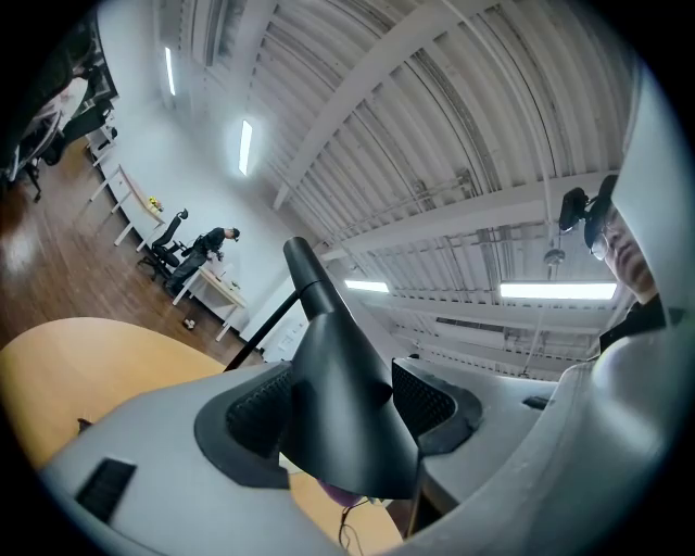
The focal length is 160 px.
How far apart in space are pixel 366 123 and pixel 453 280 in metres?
2.507

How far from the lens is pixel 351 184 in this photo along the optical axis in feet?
7.132

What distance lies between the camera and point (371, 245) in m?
2.457

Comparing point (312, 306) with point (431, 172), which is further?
point (431, 172)

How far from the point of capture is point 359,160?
1.804 meters

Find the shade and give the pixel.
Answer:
(342, 402)

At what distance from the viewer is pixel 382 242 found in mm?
2262

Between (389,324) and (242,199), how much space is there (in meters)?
5.290

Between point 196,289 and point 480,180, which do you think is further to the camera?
point 196,289

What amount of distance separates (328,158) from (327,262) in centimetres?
235.9

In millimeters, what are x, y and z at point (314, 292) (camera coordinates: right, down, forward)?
(-29, 17, 146)

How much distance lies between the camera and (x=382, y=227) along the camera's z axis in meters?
2.401

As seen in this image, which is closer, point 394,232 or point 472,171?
point 472,171

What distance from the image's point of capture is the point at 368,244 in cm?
247.2

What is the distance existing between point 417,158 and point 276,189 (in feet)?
9.729

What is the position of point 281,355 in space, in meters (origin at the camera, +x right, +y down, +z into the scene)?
(-1.334, 1.709, 3.091)

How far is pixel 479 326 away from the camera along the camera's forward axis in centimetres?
243.9

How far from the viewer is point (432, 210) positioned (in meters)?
1.736
